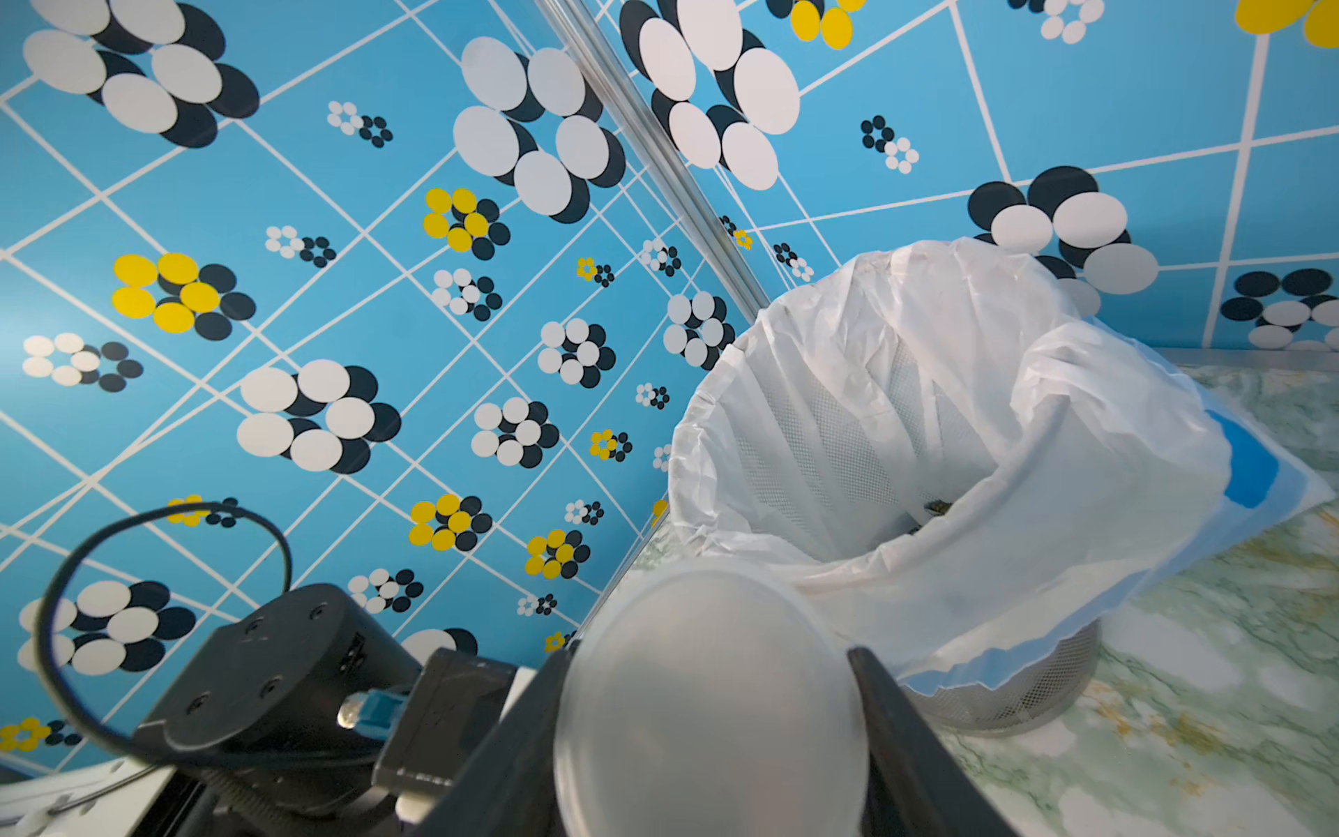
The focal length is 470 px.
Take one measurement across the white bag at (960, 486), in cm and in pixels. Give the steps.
Real span ~ 25.4 cm
Edge pixels: (757, 321), (1109, 607)
Span in the image = sqrt((1109 - 757)**2 + (607 - 321)**2) = 454 px
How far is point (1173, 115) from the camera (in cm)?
35.2
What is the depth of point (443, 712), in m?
0.12
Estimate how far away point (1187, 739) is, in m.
0.29
